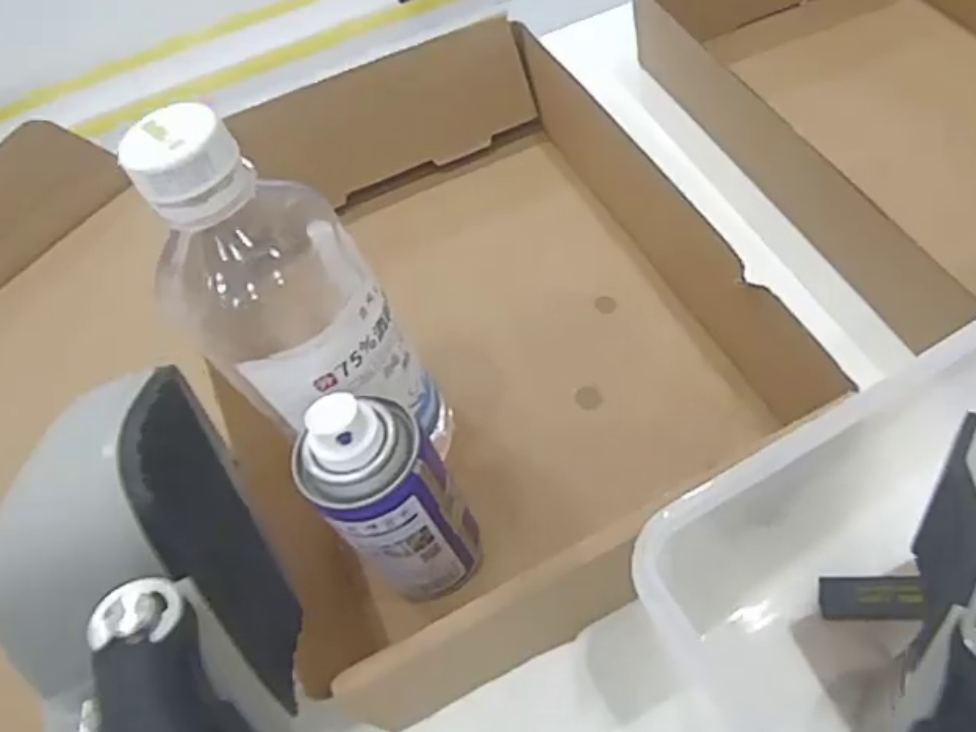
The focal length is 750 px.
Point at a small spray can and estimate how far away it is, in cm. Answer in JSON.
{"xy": [366, 468], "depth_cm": 23.7}
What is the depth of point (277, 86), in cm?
194.8
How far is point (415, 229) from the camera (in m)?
0.437
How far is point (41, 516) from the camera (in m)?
0.089
